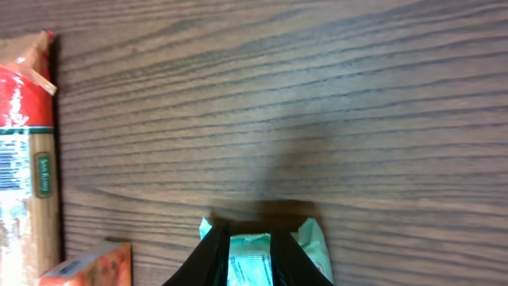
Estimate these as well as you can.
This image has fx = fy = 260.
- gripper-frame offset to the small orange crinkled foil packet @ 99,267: Left by 96 millimeters, down by 67 millimeters and forward by 41 millimeters.
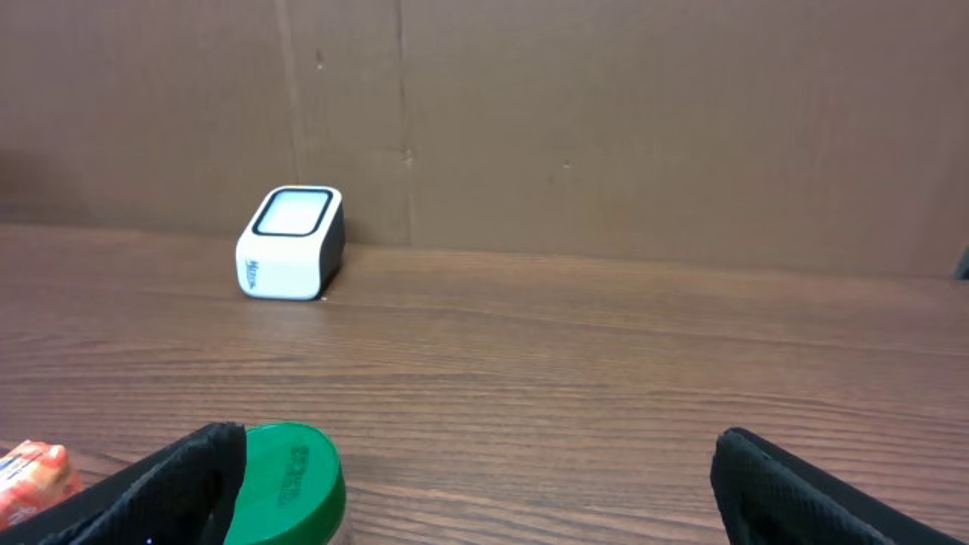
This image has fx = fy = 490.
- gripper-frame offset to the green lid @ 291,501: Left by 77 millimeters, down by 97 millimeters and forward by 70 millimeters.
